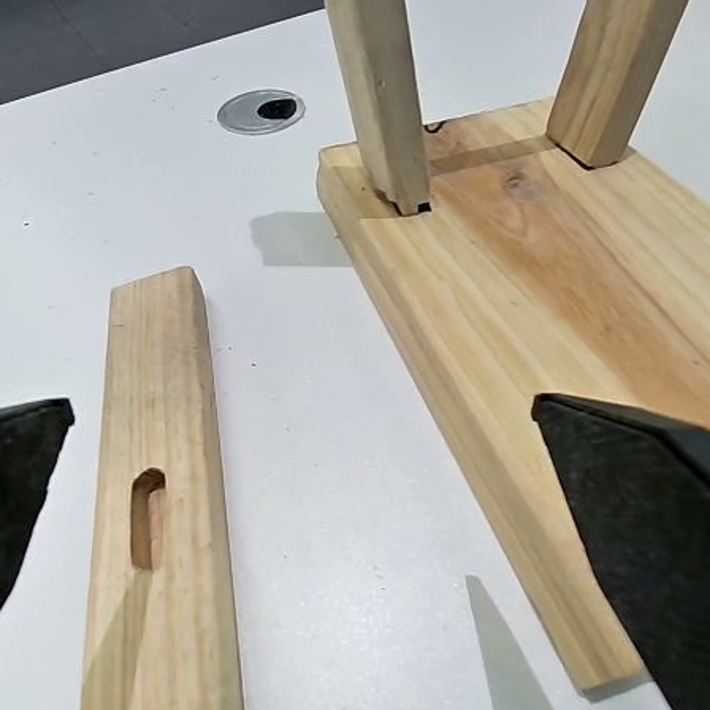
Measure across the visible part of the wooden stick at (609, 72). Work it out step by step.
Real size ≈ 3.8 cm
Endpoints: (571, 56), (650, 89)
Size in the image = √((650 - 571)² + (89 - 56)²) = 86 px
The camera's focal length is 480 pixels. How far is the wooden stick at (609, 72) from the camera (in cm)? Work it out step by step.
Distance from the camera = focal length × real size / size in the image = 480 × 3.8 / 86 = 21.2 cm
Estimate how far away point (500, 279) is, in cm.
18.8
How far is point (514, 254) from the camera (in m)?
0.197
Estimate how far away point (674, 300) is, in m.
0.178
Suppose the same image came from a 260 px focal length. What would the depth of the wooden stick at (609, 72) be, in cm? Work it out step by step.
Distance from the camera = focal length × real size / size in the image = 260 × 3.8 / 86 = 11.5 cm
